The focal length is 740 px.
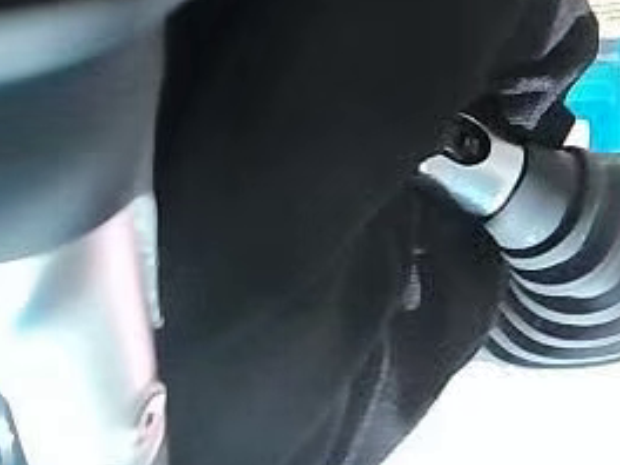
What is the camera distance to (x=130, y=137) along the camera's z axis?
0.07 m

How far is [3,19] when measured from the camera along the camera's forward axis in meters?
0.05

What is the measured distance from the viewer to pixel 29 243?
7.1cm

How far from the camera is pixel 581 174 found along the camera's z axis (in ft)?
0.59

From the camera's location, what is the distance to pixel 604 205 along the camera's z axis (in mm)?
181

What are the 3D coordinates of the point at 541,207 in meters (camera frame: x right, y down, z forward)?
(0.056, -0.006, 0.178)

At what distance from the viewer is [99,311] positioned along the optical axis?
81 millimetres

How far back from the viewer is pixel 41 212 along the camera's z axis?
0.226 ft

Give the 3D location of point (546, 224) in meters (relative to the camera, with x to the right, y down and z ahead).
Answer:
(0.057, -0.002, 0.180)

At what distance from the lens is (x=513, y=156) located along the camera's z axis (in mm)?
174

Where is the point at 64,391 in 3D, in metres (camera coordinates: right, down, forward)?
(-0.027, 0.017, 0.085)

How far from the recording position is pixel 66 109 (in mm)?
62
